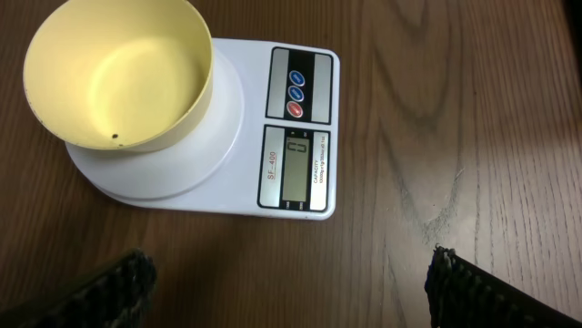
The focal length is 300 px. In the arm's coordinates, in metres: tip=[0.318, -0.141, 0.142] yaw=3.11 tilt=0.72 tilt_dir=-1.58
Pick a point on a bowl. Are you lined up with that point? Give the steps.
Bowl: pixel (119, 74)
Where the gripper would land if it went straight down: (296, 253)
Error right in the picture ≈ -0.137 m
Error up in the picture ≈ 0.134 m
Picture right, in the arm's axes = (cos(yaw), sin(yaw)) = (cos(3.11), sin(3.11)) = (-1.000, 0.032)
Picture up, in the arm's axes = (-sin(yaw), cos(yaw)) = (-0.032, -1.000)
Move = error right * picture right + error up * picture up = -0.137 * (-1.000, 0.032) + 0.134 * (-0.032, -1.000) = (0.133, -0.138) m
Target = tip + move = (0.318, -0.141) + (0.133, -0.138) = (0.451, -0.279) m
Distance to move = sqrt(0.133^2 + (-0.138)^2) = 0.192 m
Lined up (within 0.02 m)? 0.192 >= 0.02, so no
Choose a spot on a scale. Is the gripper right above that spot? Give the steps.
Scale: pixel (291, 156)
Where the gripper would land if it went straight down: (296, 253)
Error right in the picture ≈ -0.003 m
Error up in the picture ≈ 0.077 m
Picture right, in the arm's axes = (cos(yaw), sin(yaw)) = (cos(3.11), sin(3.11)) = (-1.000, 0.032)
Picture up, in the arm's axes = (-sin(yaw), cos(yaw)) = (-0.032, -1.000)
Move = error right * picture right + error up * picture up = -0.003 * (-1.000, 0.032) + 0.077 * (-0.032, -1.000) = (0.001, -0.077) m
Target = tip + move = (0.318, -0.141) + (0.001, -0.077) = (0.319, -0.218) m
Distance to move = sqrt(0.001^2 + (-0.077)^2) = 0.077 m
Lined up (within 0.02 m)? 0.077 >= 0.02, so no
